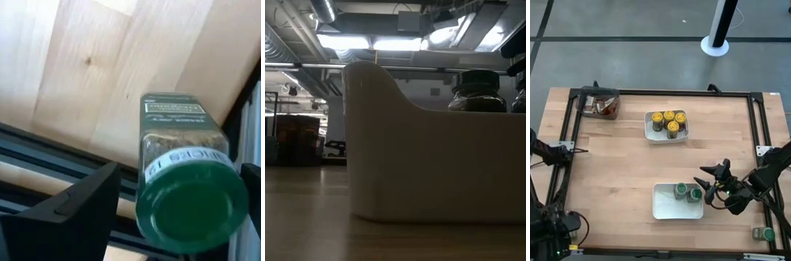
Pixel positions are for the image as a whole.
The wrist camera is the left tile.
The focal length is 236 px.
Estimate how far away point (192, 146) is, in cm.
9.3
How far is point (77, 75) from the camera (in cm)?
17.3
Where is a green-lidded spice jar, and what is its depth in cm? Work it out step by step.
Position in the image: (189, 203)
Endpoints: (139, 171), (239, 176)
Size in the image = sqrt((239 - 139)**2 + (176 - 171)**2) = 100 px
Real size ~ 3.8 cm
Distance from the camera = focal length * real size / size in the image = 236 * 3.8 / 100 = 9.0 cm
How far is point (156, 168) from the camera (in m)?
0.086
